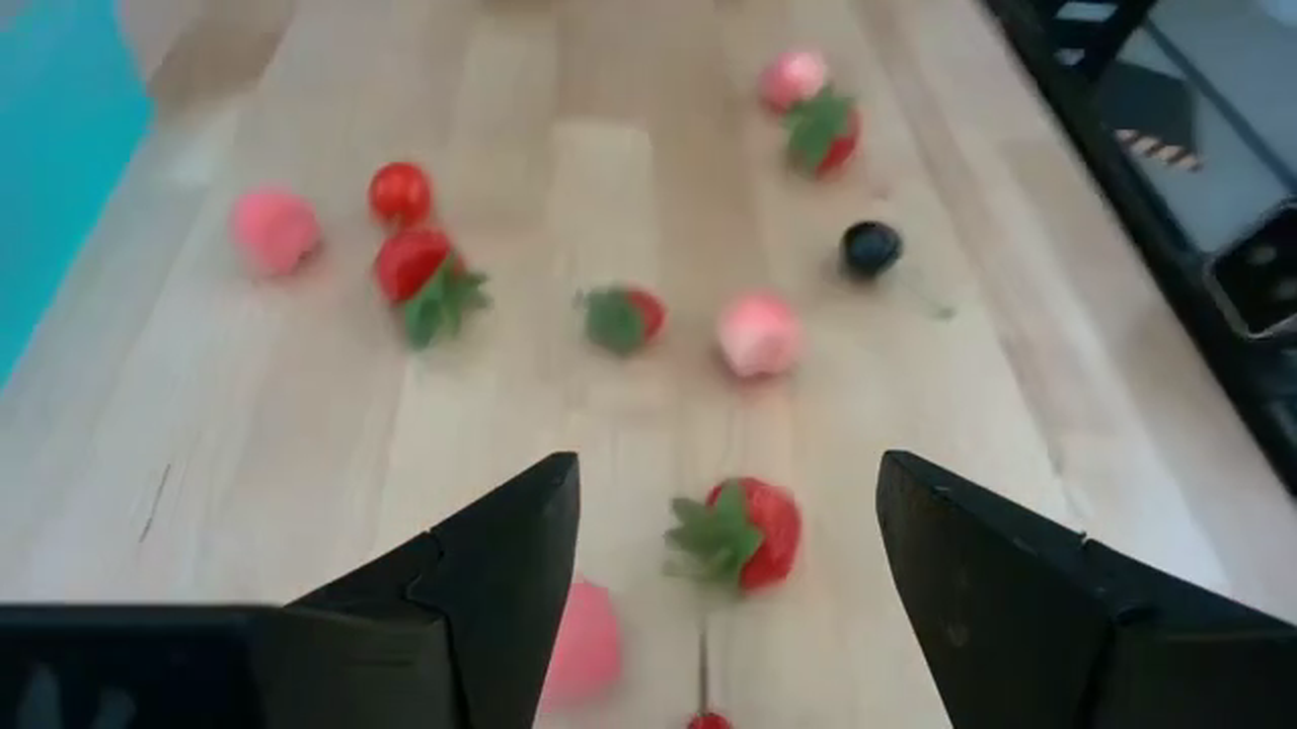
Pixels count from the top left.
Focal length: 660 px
Reading the picture downward from its upper edge, which comes last, the red fruit at (398, 185) or the red strawberry at (736, 533)?
A. the red strawberry
B. the red fruit
A
Should the operator aim the camera further left or right to push the red fruit at (398, 185) out of the frame sooner?
A. right
B. left
A
With the photo rotated by two full turns, is the red fruit at (398, 185) to the right or left of the red strawberry at (736, 533)?
A. left
B. right
A
Which side of the photo, top or bottom, should a crop start from so that the red strawberry at (736, 533) disappears before the pale pink fruit at (758, 333)?
A. bottom
B. top
A
